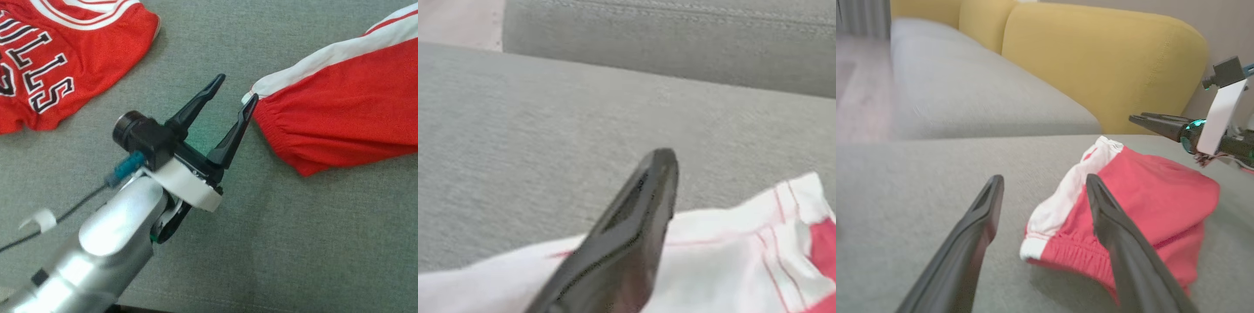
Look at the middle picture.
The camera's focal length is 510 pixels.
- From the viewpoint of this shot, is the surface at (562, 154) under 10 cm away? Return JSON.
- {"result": false}
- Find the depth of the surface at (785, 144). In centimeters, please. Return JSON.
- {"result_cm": 20.6}
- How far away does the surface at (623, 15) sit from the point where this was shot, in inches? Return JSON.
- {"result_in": 15.5}
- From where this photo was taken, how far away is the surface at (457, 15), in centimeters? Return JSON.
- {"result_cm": 111.4}
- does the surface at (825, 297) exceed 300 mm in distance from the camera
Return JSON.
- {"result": false}
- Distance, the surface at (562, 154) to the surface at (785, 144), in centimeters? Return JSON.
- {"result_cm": 9.2}
